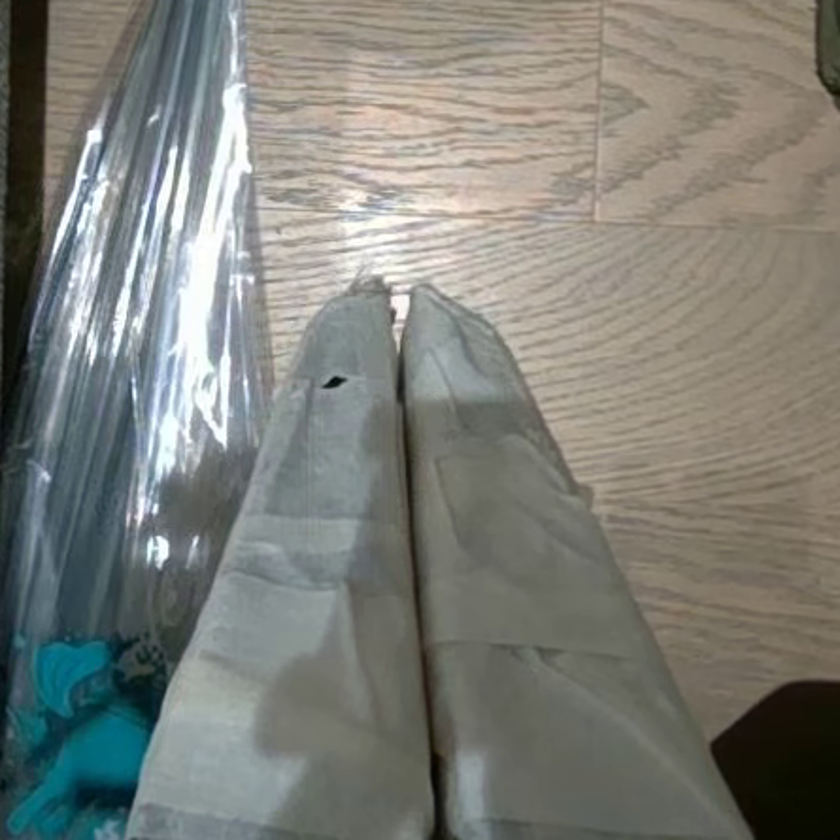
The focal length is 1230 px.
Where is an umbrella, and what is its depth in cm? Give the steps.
Location: (146, 378)
Edges: (31, 334), (264, 380)
Apparent size = √((264 - 31)² + (380 - 334)²) = 237 px
Physical size ≈ 10.9 cm
Depth = focal length × physical size / apparent size = 1230 × 10.9 / 237 = 56.6 cm
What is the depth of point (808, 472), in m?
0.584
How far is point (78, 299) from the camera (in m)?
0.545
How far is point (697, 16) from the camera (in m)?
0.585
